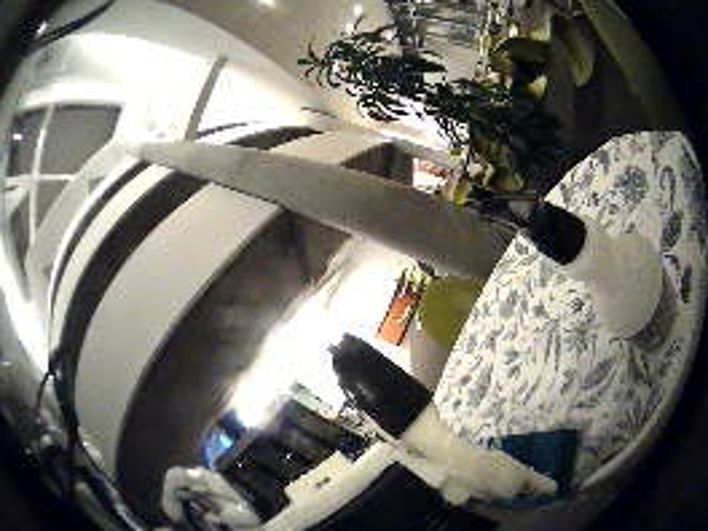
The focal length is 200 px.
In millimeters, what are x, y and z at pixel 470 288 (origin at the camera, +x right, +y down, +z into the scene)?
(809, 166, 1318)

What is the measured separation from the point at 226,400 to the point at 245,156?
3792 mm

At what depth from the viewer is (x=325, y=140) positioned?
136.66 inches

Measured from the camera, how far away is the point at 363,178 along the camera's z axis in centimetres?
174.8

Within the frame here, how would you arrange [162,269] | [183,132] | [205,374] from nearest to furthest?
[162,269], [205,374], [183,132]

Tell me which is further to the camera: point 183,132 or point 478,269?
point 183,132

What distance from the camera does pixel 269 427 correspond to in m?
2.979

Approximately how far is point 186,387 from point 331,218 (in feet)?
8.410

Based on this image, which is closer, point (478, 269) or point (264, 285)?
point (478, 269)

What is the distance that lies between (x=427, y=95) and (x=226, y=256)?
2245 millimetres

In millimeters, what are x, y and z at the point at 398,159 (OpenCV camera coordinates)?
(1152, -2643, 4700)

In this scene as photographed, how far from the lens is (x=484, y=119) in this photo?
1.086 m

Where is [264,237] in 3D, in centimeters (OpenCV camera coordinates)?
(-92.6, -28.4, 197.3)

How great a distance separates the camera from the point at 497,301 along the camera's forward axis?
536mm

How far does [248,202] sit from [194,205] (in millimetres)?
764

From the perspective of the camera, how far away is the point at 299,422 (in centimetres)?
323.0

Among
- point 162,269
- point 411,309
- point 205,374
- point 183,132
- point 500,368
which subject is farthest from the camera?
point 411,309

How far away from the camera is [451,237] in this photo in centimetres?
157.0

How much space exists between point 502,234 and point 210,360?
325.2 cm

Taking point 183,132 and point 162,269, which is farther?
point 183,132

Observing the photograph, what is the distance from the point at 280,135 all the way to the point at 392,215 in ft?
13.652

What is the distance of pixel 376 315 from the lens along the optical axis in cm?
561.9

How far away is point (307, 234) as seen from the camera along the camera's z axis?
2.506 metres
